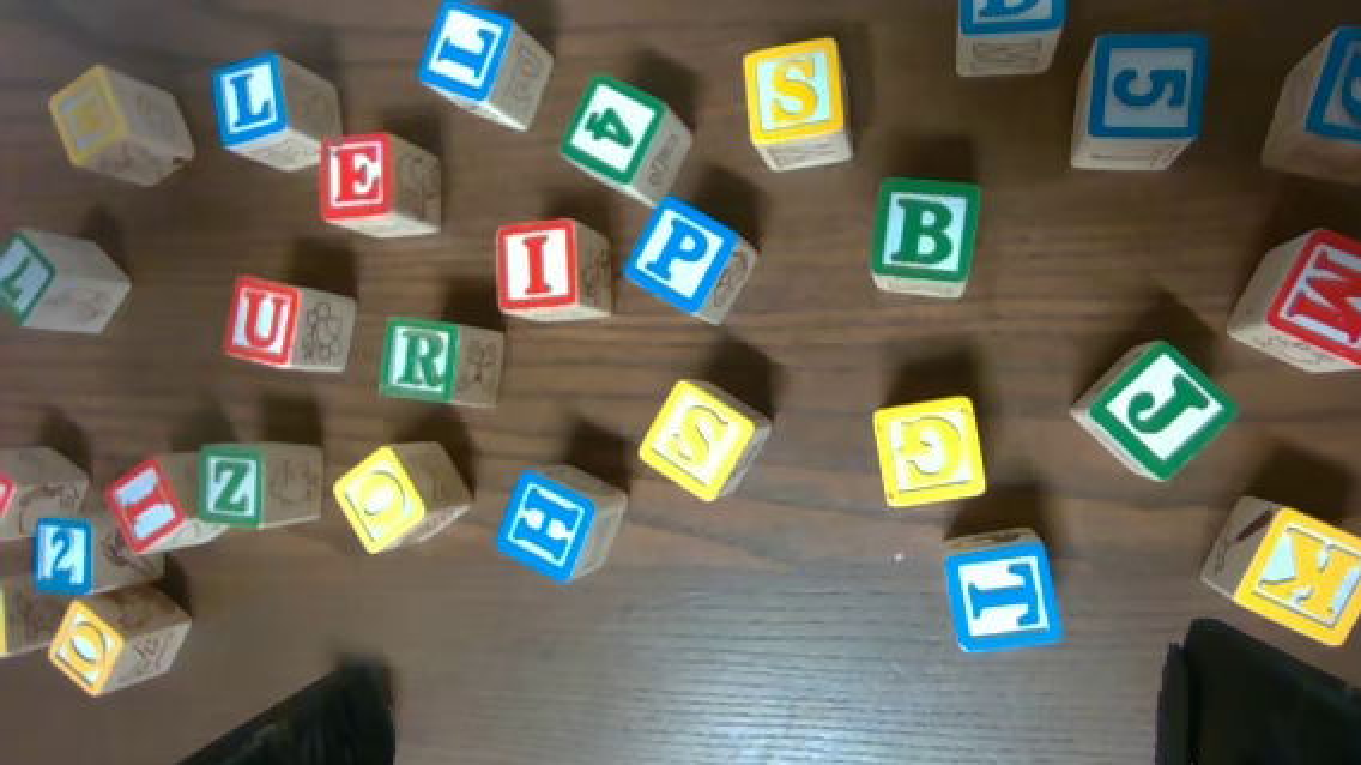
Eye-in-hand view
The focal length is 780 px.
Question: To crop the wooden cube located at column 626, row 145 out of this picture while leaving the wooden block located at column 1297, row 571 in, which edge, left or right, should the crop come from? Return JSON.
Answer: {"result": "left"}

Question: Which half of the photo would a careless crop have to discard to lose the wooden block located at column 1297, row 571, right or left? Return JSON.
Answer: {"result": "right"}

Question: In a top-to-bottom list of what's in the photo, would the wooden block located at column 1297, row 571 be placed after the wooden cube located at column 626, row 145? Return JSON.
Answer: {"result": "yes"}

